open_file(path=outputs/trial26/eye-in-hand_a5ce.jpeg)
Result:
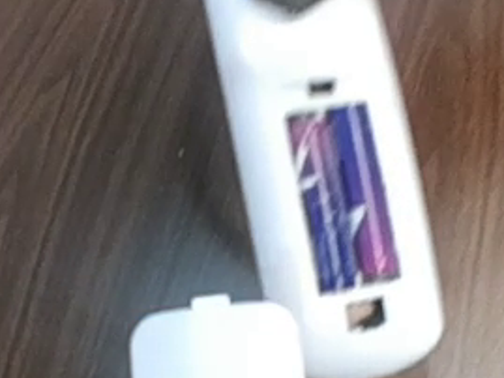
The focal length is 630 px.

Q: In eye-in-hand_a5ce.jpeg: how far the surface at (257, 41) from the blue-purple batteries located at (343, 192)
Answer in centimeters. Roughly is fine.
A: 4
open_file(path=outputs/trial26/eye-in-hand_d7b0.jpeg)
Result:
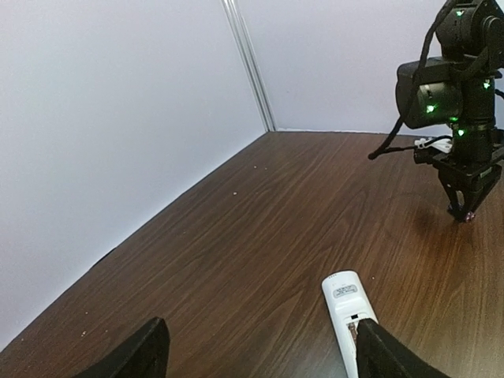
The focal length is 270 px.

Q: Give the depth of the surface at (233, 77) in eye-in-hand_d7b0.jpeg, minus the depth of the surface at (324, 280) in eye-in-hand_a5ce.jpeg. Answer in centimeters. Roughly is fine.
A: 64
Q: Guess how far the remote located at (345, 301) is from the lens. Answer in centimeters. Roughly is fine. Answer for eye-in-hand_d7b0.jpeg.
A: 25
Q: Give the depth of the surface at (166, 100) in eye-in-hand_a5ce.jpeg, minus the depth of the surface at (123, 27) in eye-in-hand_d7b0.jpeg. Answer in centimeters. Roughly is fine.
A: -22
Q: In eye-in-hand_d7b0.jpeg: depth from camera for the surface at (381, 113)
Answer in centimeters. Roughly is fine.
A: 64
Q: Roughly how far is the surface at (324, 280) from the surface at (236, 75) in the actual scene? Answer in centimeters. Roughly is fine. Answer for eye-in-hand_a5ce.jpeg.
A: 6
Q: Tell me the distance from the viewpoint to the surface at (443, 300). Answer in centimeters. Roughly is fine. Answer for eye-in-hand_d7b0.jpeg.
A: 22
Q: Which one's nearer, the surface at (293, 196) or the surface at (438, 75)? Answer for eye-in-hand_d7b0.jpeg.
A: surface at (438, 75)
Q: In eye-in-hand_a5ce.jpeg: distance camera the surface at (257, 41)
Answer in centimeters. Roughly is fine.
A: 16
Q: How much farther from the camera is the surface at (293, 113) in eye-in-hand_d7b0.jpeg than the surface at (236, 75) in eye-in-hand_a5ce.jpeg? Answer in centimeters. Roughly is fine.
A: 68
